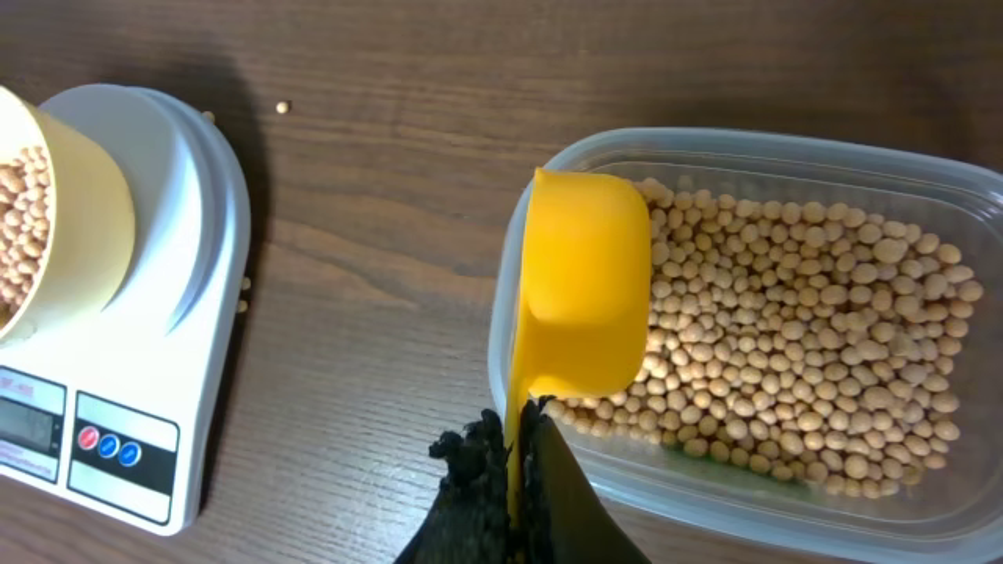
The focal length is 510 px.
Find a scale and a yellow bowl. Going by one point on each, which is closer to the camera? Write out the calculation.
Scale: pixel (110, 381), depth ≈ 25.7 cm
Yellow bowl: pixel (91, 221), depth ≈ 21.0 cm
Compare the depths: 21.0 < 25.7
Closer to the camera: yellow bowl
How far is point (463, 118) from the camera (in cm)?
25.1
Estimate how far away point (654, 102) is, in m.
0.23
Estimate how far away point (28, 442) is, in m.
0.27
